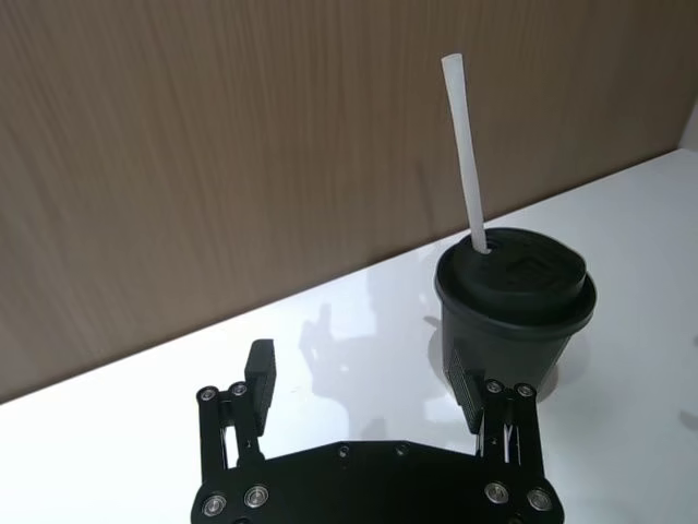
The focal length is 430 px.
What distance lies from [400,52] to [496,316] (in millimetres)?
213

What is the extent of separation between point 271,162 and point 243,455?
22.6 cm

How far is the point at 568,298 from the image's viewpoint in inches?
8.72

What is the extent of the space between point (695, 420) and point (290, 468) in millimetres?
307

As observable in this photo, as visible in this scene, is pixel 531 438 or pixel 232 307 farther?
pixel 232 307

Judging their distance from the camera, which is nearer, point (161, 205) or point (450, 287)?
point (450, 287)

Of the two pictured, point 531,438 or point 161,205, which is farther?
point 161,205

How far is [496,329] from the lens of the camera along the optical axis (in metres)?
0.22

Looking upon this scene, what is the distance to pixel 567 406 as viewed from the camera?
0.29 meters

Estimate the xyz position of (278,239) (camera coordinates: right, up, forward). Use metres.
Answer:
(-0.057, 0.020, 0.355)

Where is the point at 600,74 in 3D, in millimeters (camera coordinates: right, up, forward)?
(274, 206, 461)

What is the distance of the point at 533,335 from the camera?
21.8 centimetres

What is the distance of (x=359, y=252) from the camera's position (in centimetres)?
41.5

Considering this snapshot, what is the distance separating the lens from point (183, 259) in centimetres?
31.8

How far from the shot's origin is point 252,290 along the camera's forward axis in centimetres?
37.0

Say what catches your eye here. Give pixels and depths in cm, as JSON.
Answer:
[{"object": "cup", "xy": [513, 317], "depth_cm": 22.1}]

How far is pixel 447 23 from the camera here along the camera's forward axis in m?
0.33

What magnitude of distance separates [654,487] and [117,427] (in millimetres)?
332
